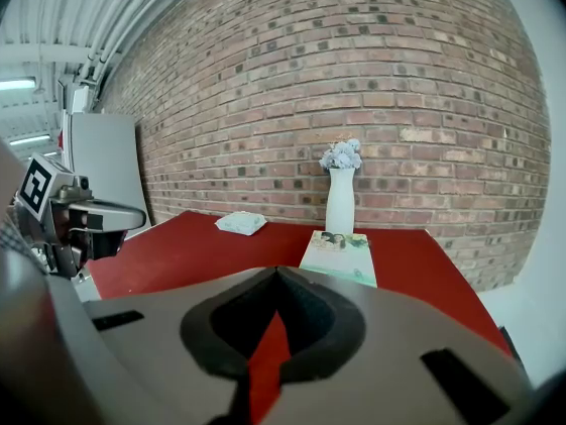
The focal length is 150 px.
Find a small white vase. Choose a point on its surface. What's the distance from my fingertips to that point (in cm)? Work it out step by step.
Where the fingertips would meet: at (266, 265), depth ≈ 10.7 cm
Small white vase: at (339, 221), depth ≈ 45.4 cm
Forward = object depth - fingertip depth = 45.4 - 10.7 = 34.7 cm
Right of the fingertips ≈ 20.5 cm
Down from the fingertips ≈ 3.4 cm
Distance = √(forward² + right² + down²) = √(34.7² + 20.5² + 3.4²) = 40.4 cm
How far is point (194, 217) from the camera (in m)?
0.776
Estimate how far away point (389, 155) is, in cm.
44.3
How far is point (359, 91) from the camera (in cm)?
42.7
